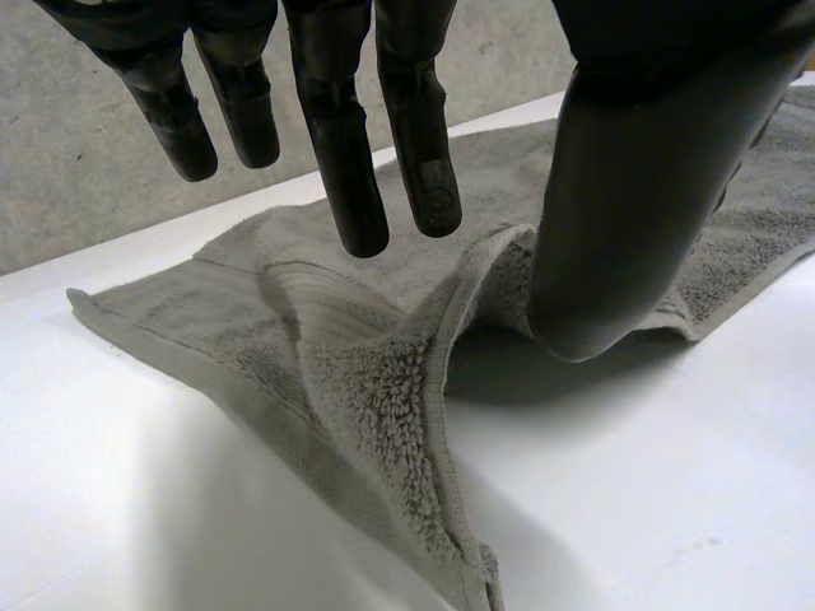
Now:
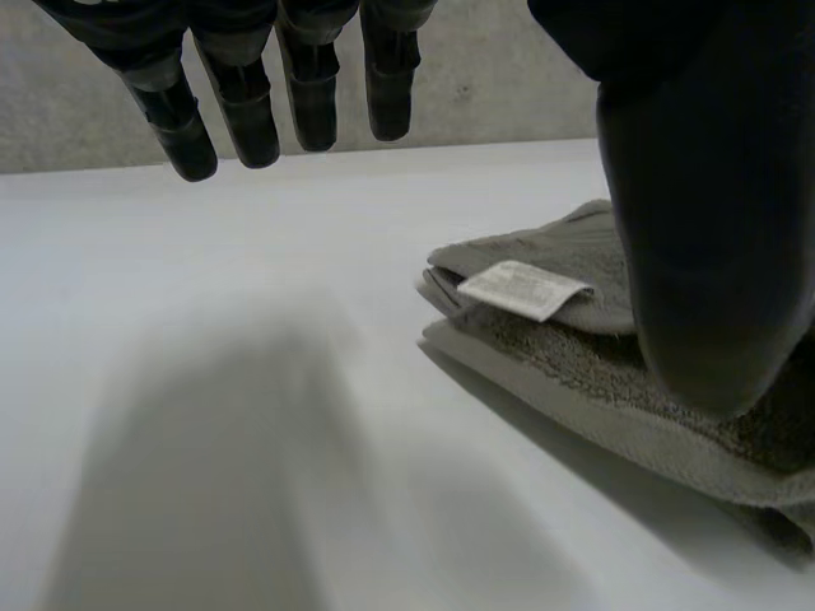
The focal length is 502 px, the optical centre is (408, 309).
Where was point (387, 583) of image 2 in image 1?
[485, 469]
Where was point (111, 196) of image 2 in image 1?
[99, 274]
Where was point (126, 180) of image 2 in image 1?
[104, 256]
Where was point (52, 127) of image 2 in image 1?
[16, 227]
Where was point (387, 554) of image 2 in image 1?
[477, 452]
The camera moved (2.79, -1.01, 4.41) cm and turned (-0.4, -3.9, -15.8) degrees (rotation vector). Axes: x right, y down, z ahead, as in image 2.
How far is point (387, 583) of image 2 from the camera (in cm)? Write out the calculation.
In image 1: (485, 469)
Lens distortion: small
With the camera's turn undone = (485, 469) rotated by (0.4, 3.9, 15.8) degrees = (473, 486)
Parallax in y = 486 - 583 = -97 px
Pixels from centre = 486 - 309 = 177 px
Depth = (focal length * move down - pixels from centre * move ahead) / parallax = (502 * (-1.01) - 177 * 4.41) / (-97) = (-507.02 - 780.57) / (-97) = -1287.59 / (-97) = 13.3 cm
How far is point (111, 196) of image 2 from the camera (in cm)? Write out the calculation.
In image 1: (99, 274)
Lens distortion: small
With the camera's turn undone = (99, 274) rotated by (0.4, 3.9, 15.8) degrees = (164, 197)
Parallax in x = 164 - 111 = 53 px
Pixels from centre = 164 - 408 = -244 px
Depth = (focal length * move right - pixels from centre * move ahead) / parallax = (502 * 2.79 - (-244) * 4.41) / 53 = (1400.58 - (-1076.04)) / 53 = 2476.62 / 53 = 46.7 cm
